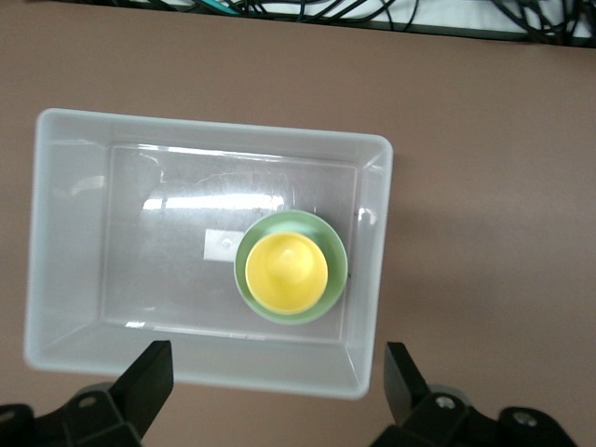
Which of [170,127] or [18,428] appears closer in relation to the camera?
[18,428]

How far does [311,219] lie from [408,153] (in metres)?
0.145

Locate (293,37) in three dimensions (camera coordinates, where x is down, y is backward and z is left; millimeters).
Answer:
(-220, -416, 8)

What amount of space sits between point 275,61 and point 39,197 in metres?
0.281

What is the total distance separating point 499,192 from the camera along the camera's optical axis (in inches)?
16.61

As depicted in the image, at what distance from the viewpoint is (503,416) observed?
97 millimetres

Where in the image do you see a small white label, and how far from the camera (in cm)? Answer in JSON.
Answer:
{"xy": [223, 244], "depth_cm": 42.6}

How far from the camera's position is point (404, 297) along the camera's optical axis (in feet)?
1.406

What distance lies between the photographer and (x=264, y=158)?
421mm

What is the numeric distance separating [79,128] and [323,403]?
0.405 metres

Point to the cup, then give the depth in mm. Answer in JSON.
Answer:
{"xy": [286, 272], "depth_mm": 342}

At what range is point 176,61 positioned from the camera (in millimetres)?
418

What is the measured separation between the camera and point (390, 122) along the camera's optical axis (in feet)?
1.376

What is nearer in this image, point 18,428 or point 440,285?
point 18,428

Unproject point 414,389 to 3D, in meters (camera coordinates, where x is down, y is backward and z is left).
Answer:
(0.052, -0.115, -0.036)

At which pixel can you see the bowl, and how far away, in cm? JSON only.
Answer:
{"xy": [338, 280], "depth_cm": 37.2}

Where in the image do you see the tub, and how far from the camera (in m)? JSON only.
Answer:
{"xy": [74, 232], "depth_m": 0.380}

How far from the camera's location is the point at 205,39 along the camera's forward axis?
0.417 m

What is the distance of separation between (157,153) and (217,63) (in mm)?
125

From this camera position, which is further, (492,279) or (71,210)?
(492,279)

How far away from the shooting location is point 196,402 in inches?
17.18
